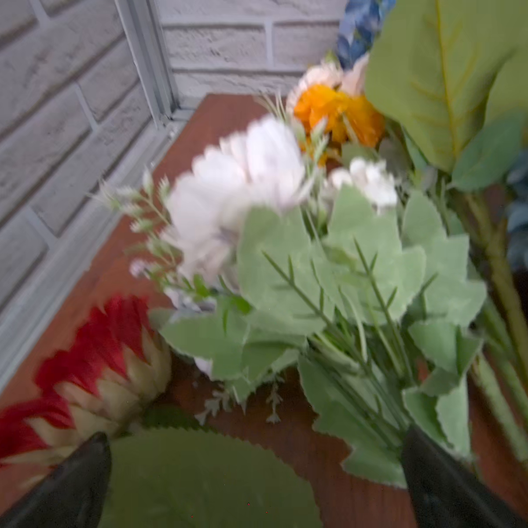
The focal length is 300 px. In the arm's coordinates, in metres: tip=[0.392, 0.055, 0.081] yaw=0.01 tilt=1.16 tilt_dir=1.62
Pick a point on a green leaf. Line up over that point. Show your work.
Green leaf: pixel (209, 480)
Where the gripper would land: (263, 468)
Gap right in the picture ≈ -0.021 m
Gap up in the picture ≈ -0.005 m
Picture right, in the arm's axes = (cos(yaw), sin(yaw)) = (cos(0.01), sin(0.01)) = (1.000, 0.010)
Picture up, in the arm's axes = (-sin(yaw), cos(yaw)) = (-0.010, 1.000)
Move = gap right * picture right + gap up * picture up = -0.021 * (1.000, 0.010) + (-0.005) * (-0.010, 1.000) = (-0.021, -0.005) m
New position = tip + move = (0.392, 0.055) + (-0.021, -0.005) = (0.371, 0.050) m
Distance to move = sqrt((-0.021)^2 + (-0.005)^2) = 0.022 m
Lined up already (within 0.02 m)? 0.022 >= 0.02, so no
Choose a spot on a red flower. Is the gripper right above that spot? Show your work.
Red flower: pixel (81, 379)
Where the gripper would land: (263, 468)
Gap right in the picture ≈ -0.068 m
Gap up in the picture ≈ 0.024 m
Picture right, in the arm's axes = (cos(yaw), sin(yaw)) = (cos(0.01), sin(0.01)) = (1.000, 0.010)
Picture up, in the arm's axes = (-sin(yaw), cos(yaw)) = (-0.010, 1.000)
Move = gap right * picture right + gap up * picture up = -0.068 * (1.000, 0.010) + 0.024 * (-0.010, 1.000) = (-0.068, 0.023) m
New position = tip + move = (0.392, 0.055) + (-0.068, 0.023) = (0.324, 0.078) m
Distance to move = sqrt((-0.068)^2 + 0.023^2) = 0.072 m
Lined up (within 0.02 m)? 0.072 >= 0.02, so no
